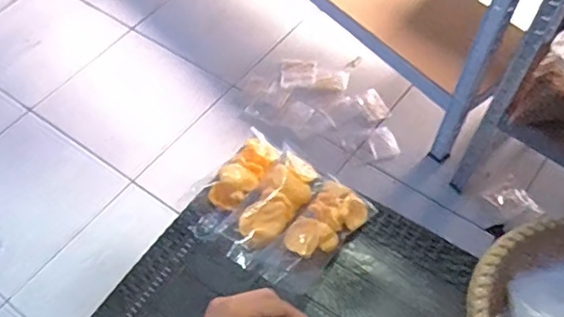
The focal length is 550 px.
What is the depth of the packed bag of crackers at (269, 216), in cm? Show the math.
Endpoints: (306, 163), (235, 261)
Physical size: about 17.9 cm
Size in pixels = sqrt((306 - 235)^2 + (261 - 163)^2) = 121 px
Distance from the camera = focal length * physical size / size in pixels = 550 * 17.9 / 121 = 81.4 cm
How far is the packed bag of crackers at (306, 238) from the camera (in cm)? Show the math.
Endpoints: (353, 190), (272, 285)
Physical size: about 17.9 cm
Size in pixels = sqrt((353 - 272)^2 + (285 - 190)^2) = 125 px
Distance from the camera = focal length * physical size / size in pixels = 550 * 17.9 / 125 = 78.8 cm
